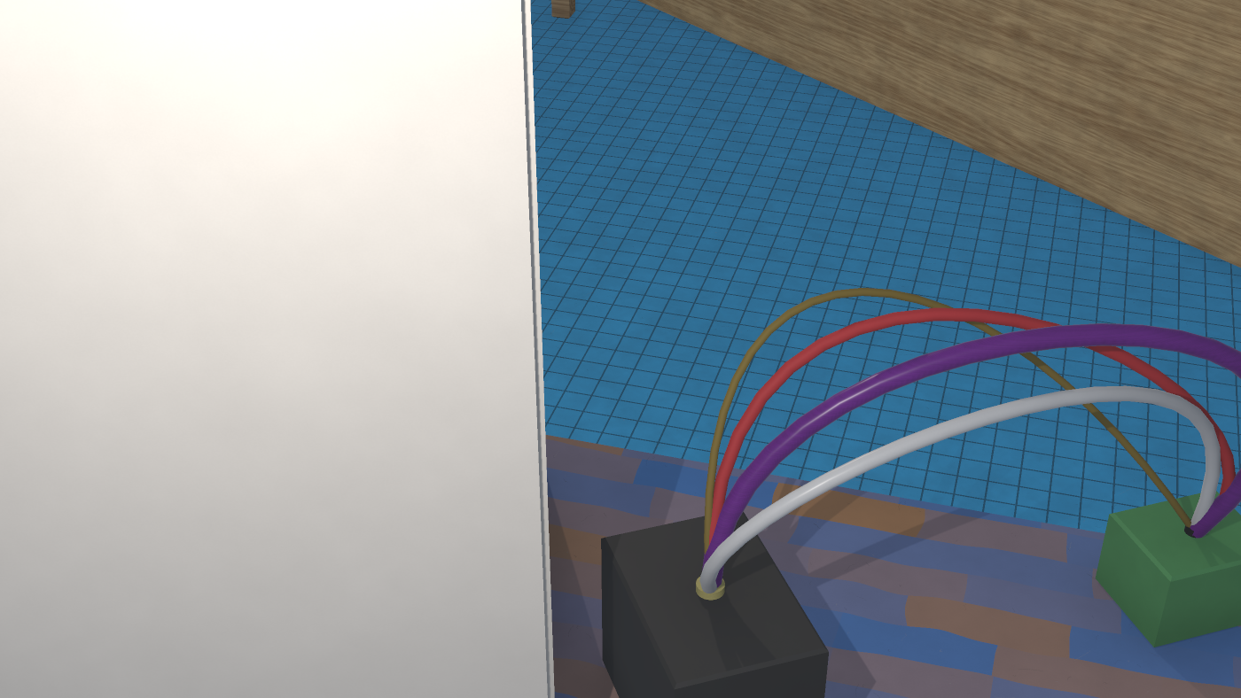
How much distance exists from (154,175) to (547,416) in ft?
6.829

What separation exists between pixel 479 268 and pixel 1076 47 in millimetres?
2786

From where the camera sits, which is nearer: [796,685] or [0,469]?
[0,469]

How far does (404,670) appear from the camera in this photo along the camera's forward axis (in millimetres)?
786

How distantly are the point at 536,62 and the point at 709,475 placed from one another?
3.132 metres

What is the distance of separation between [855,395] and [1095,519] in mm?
1737

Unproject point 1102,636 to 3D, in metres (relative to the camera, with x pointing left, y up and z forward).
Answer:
(-0.306, -0.183, 1.019)

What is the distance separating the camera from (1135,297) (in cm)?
301.2

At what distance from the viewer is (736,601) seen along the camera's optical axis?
89.7 centimetres

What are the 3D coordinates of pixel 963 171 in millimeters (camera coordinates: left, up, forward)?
(-733, 380, 3434)

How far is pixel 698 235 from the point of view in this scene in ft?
10.528

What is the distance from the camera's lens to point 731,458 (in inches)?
34.78

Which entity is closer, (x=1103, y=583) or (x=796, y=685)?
(x=796, y=685)

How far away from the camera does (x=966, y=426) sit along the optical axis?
827 millimetres

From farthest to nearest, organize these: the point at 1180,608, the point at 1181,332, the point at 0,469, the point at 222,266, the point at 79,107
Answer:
the point at 1180,608 > the point at 1181,332 > the point at 0,469 > the point at 222,266 > the point at 79,107

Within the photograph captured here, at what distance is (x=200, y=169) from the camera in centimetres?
62.8

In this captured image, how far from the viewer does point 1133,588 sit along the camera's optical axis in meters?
1.019

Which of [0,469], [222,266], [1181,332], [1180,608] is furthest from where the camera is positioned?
[1180,608]

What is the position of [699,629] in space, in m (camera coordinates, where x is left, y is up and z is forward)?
(-0.043, -0.154, 0.878)

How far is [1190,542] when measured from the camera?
1005 millimetres

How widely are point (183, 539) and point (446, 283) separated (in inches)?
7.24

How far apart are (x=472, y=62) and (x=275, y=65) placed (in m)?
0.074
